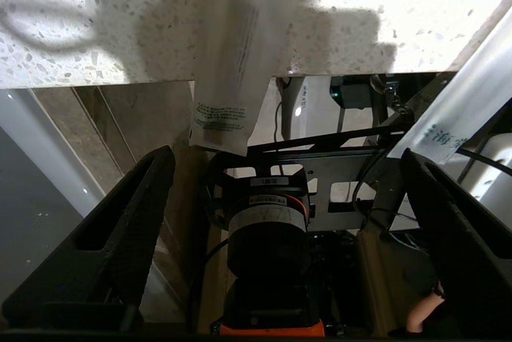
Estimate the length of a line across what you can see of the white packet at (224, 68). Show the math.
Real size: about 3.7 cm
Edge pixels: (196, 63), (269, 78)
Size in pixels = sqrt((269 - 196)^2 + (78 - 63)^2) = 75 px
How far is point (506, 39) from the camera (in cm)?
13.9
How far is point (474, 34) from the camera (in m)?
0.146
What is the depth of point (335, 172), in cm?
32.7
